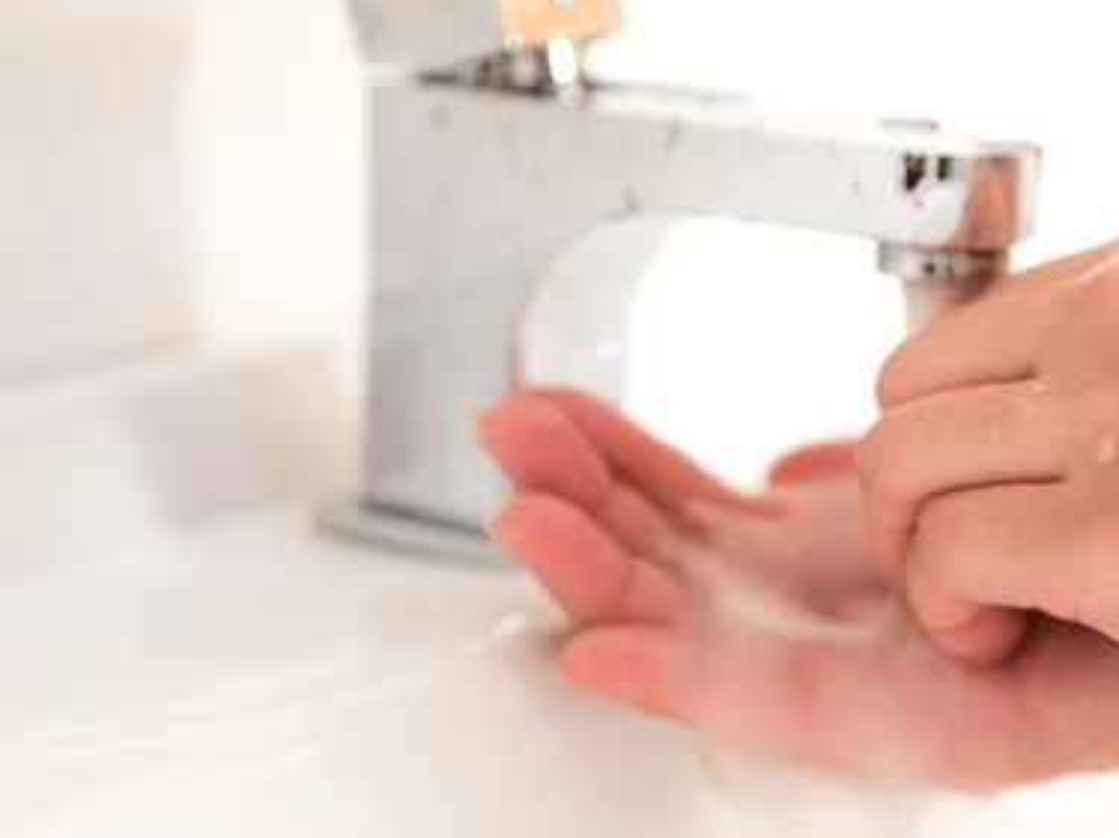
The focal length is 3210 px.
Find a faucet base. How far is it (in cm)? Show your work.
Position in the image: (407, 535)
Edge pixels: (317, 514), (514, 565)
Apparent size = √((514 − 317)² + (565 − 514)²) = 203 px
True size ≈ 4.2 cm
Depth = focal length × true size ÷ apparent size = 3210 × 4.2 ÷ 203 = 66.4 cm
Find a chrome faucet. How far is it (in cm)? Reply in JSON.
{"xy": [586, 171], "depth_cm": 63.3}
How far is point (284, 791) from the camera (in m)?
0.562
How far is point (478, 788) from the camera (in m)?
0.594
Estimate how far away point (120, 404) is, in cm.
66.2
